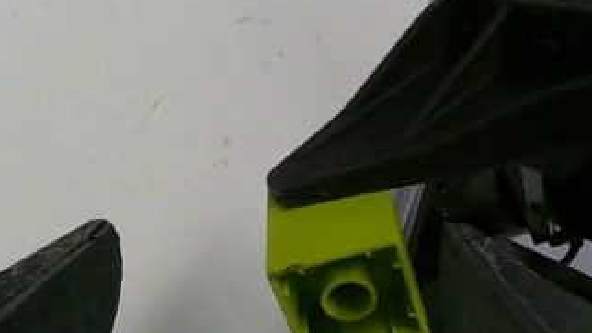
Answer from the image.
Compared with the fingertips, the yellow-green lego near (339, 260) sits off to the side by 14 millimetres to the right.
